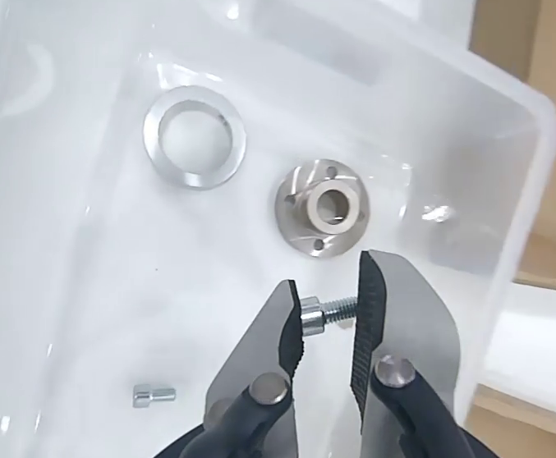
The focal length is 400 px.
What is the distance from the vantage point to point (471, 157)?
181 mm

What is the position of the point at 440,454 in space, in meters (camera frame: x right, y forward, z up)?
(0.028, 0.063, -0.040)

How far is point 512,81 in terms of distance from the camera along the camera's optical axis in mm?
149

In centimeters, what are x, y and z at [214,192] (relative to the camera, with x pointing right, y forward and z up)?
(-3.6, 23.4, 1.9)

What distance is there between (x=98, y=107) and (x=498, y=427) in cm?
33.8

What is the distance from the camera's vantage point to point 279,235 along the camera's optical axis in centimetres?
23.8

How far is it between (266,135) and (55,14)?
0.109 meters

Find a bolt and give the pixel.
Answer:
(322,310)

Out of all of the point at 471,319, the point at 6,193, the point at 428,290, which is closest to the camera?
the point at 428,290

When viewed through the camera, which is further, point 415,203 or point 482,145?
point 415,203

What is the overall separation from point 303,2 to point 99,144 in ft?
0.427

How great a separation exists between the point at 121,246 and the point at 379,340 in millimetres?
171

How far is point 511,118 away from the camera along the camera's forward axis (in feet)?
0.513

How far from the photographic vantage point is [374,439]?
3.24 inches

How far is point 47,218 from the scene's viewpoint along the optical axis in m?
0.219

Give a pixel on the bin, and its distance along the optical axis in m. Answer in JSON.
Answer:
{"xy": [526, 107], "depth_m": 0.148}

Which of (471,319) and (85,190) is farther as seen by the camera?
(85,190)

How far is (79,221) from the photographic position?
0.728ft

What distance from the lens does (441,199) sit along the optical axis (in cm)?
20.2
